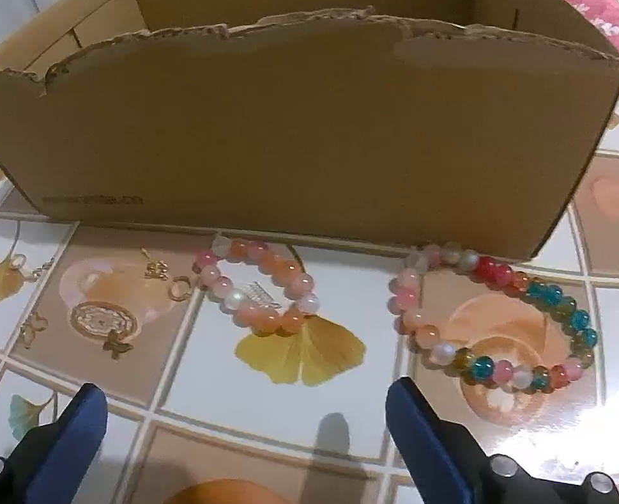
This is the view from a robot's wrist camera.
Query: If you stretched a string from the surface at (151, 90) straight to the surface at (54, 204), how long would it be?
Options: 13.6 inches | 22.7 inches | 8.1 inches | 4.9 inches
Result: 4.9 inches
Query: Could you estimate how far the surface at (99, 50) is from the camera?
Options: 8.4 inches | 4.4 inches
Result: 4.4 inches
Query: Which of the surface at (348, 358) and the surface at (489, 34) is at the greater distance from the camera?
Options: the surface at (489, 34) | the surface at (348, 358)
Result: the surface at (348, 358)
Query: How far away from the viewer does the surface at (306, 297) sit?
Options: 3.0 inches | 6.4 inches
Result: 6.4 inches
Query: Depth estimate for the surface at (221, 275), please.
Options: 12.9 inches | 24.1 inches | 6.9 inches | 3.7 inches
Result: 6.9 inches
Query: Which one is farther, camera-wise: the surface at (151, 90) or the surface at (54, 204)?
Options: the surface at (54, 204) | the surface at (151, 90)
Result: the surface at (54, 204)
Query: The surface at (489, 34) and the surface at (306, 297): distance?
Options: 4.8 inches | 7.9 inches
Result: 4.8 inches
